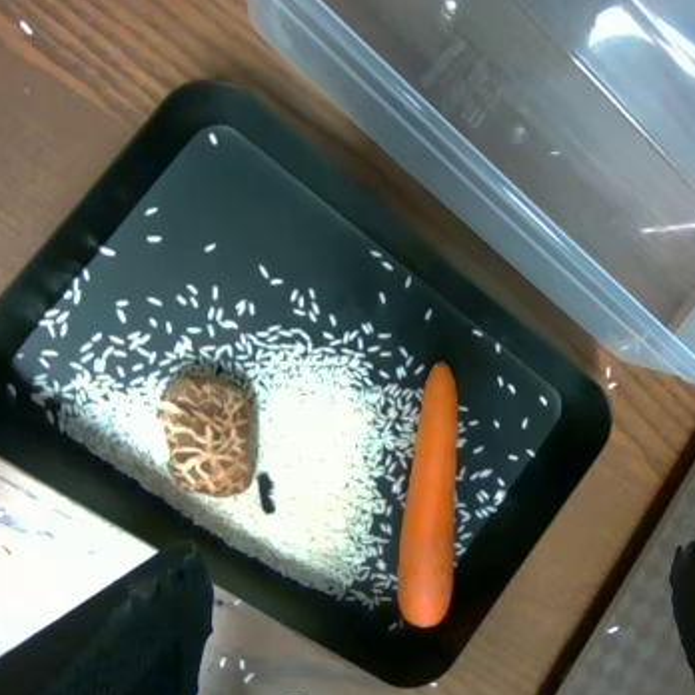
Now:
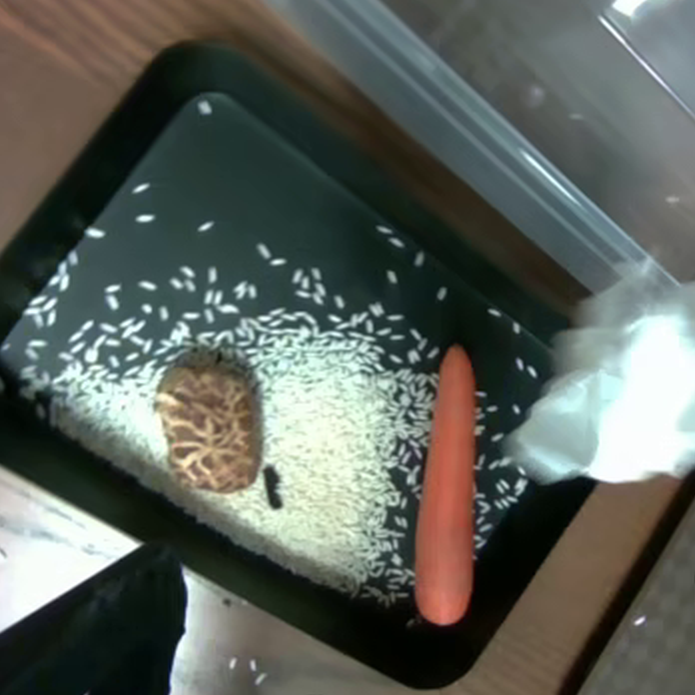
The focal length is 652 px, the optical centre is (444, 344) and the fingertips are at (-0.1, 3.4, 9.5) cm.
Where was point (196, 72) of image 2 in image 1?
[206, 107]
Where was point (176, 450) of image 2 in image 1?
[177, 455]
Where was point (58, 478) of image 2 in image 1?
[67, 479]
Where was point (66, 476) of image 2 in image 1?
[74, 478]
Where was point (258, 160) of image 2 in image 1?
[261, 188]
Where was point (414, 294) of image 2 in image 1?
[402, 314]
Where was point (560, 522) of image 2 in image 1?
[535, 530]
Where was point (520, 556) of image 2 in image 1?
[497, 562]
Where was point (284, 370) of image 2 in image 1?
[279, 383]
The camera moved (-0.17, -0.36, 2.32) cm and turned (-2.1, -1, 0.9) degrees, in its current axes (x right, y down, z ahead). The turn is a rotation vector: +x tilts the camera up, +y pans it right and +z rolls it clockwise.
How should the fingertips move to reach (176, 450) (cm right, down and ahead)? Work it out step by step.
In image 1: (177, 455)
Lens distortion: small
With the camera's turn undone = (177, 455) rotated by (2.1, 1, -0.9) degrees = (193, 434)
Disparity in x = 193 - 176 = 17 px
Pixels from centre = 193 - 444 = -251 px
Depth = (focal length * move right - pixels from centre * move ahead) / disparity = (652 * (-0.17) - (-251) * 2.32) / 17 = (-110.84 - (-582.32)) / 17 = 471.48 / 17 = 27.7 cm
Right of the camera = (x - centre x) * depth / focal length = (176 - 444) * 27.7 / 652 = -11.4 cm
Down from the camera = (y - centre y) * depth / focal length = (450 - 344) * 27.7 / 652 = 4.5 cm
From the fingertips = (right, down, depth) - fingertips = (-11.4, 4.5, 27.7) - (-0.1, 3.4, 9.5) = (-11.3, 1.1, 18.2) cm
Between the fingers? no
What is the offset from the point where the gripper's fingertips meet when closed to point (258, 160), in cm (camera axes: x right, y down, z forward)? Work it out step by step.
In image 1: (261, 188)
Lens distortion: small, but the shift is too small to rely on once the turn is undone
Estimated depth: about 30.2 cm
Right of the camera = (x - centre x) * depth / focal length = (258 - 444) * 30.2 / 652 = -8.6 cm
Down from the camera = (y - centre y) * depth / focal length = (160 - 344) * 30.2 / 652 = -8.5 cm
From the fingertips = (right, down, depth) - fingertips = (-8.6, -8.5, 30.2) - (-0.1, 3.4, 9.5) = (-8.5, -11.9, 20.7) cm
Between the fingers? no
